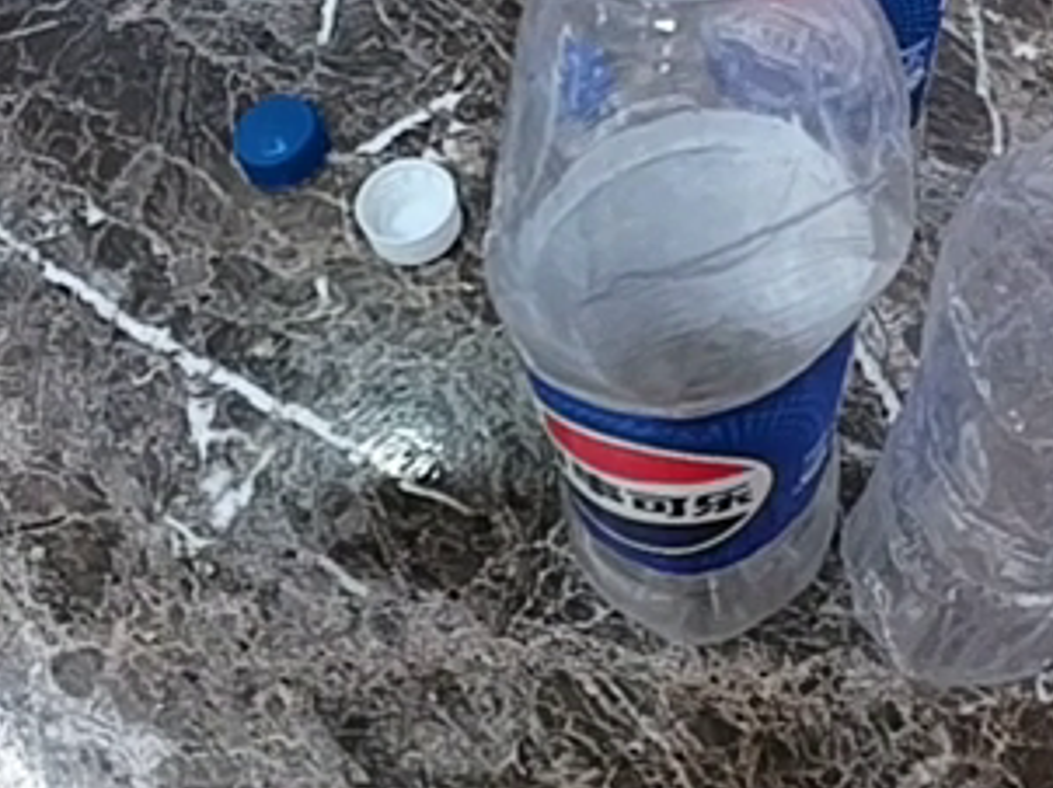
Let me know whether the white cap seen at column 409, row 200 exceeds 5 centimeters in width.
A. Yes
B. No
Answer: B
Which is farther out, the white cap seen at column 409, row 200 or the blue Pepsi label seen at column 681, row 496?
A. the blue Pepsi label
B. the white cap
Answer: B
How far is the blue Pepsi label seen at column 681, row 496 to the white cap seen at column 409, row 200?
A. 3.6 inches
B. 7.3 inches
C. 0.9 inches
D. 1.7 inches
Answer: B
